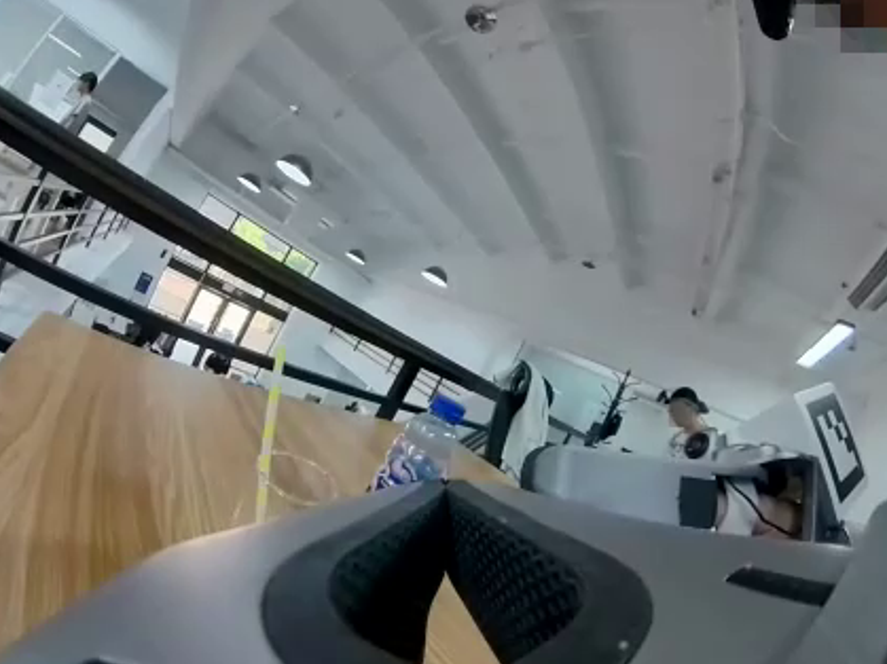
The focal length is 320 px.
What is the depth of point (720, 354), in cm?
434.9
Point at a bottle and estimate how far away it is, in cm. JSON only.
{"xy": [422, 451], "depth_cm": 32.9}
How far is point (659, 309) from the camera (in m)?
5.077
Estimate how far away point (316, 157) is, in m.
5.823
